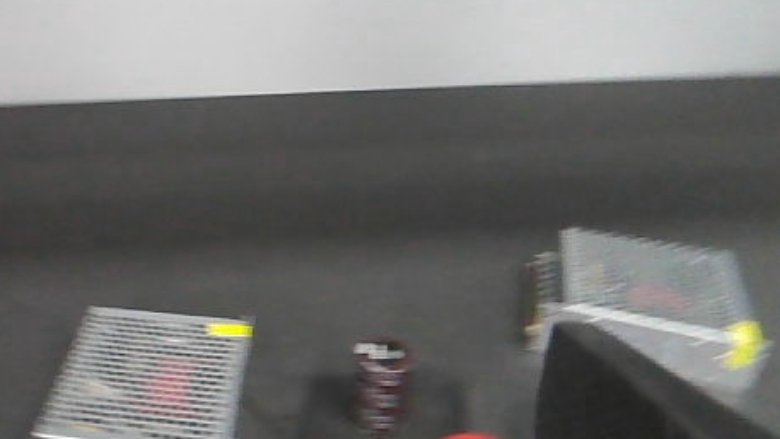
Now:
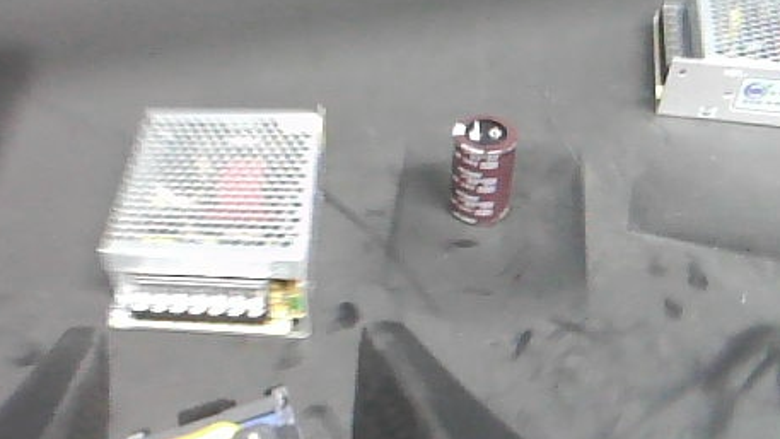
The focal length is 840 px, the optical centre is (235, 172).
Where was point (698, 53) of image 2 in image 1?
[565, 300]
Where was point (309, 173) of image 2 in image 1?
[228, 375]
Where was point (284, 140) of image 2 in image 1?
[208, 342]
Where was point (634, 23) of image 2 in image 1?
[512, 267]
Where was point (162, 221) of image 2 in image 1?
[94, 410]
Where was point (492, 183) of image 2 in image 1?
[389, 399]
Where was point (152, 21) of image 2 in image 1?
[100, 220]
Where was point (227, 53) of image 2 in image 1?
[165, 257]
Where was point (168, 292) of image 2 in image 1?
out of view
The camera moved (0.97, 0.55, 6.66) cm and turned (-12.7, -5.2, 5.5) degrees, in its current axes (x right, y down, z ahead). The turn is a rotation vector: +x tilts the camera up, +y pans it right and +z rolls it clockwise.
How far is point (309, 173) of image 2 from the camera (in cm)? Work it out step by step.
Match in image 1: (228, 375)
Lens distortion: small
With the camera's turn undone = (228, 375) rotated by (12.7, 5.2, -5.5) degrees = (314, 182)
Disparity in y = 182 - 173 = 9 px, too small to triangulate
Depth by eye ≈ 42.6 cm
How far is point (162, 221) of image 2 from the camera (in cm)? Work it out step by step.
Match in image 1: (94, 410)
Lens distortion: small
With the camera's turn undone = (94, 410) rotated by (12.7, 5.2, -5.5) degrees = (189, 225)
Disparity in x = 189 - 162 = 27 px
Pixels from centre = 189 - 235 = -46 px
Depth = (focal length · move right - pixels from centre · move ahead) / disparity = (840 · 0.97 - (-46) · 6.66) / 27 = (814.8 - (-306.36)) / 27 = 1121.16 / 27 = 41.5 cm
